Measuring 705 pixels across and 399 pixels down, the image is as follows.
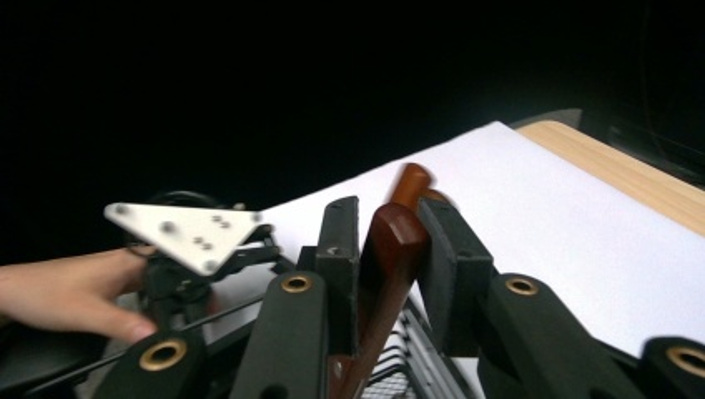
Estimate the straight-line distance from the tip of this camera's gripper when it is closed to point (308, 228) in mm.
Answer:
311

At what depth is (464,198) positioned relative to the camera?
1.337ft

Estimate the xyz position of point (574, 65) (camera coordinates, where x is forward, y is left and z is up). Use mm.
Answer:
(1240, -774, 467)

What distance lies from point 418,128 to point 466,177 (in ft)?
2.549

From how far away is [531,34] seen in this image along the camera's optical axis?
111.8 centimetres

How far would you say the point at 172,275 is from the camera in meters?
0.262

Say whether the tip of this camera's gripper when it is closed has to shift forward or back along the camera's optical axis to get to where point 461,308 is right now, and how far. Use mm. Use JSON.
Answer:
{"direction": "back", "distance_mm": 38}

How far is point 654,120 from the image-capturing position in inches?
48.99

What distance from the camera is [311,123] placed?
1046 millimetres

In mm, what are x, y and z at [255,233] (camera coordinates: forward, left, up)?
(330, 88, -30)

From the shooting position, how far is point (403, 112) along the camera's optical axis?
1.127m

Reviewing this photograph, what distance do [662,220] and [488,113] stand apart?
972 mm

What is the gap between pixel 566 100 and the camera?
1323 mm

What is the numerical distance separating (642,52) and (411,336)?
4.639 ft

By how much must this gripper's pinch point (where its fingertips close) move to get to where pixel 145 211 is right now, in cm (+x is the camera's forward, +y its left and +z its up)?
(10.6, 13.4, 0.1)

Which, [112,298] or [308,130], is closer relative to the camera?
[112,298]

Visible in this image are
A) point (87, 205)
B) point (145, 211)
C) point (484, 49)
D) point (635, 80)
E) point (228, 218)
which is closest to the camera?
point (145, 211)

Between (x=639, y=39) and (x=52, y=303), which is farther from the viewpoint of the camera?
(x=639, y=39)

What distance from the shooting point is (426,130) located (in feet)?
3.920

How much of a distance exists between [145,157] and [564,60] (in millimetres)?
1344

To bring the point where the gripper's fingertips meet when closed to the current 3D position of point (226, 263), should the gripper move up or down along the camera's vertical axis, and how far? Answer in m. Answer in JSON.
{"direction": "down", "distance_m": 0.044}

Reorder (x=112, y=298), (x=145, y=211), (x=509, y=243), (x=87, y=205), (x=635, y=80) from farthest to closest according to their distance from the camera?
1. (x=635, y=80)
2. (x=87, y=205)
3. (x=509, y=243)
4. (x=112, y=298)
5. (x=145, y=211)

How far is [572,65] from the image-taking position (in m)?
1.238

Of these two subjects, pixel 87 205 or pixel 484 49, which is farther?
pixel 484 49

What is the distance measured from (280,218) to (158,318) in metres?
0.201

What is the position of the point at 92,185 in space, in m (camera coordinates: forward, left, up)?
(0.946, 0.684, 0.040)

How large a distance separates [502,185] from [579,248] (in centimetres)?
10.9
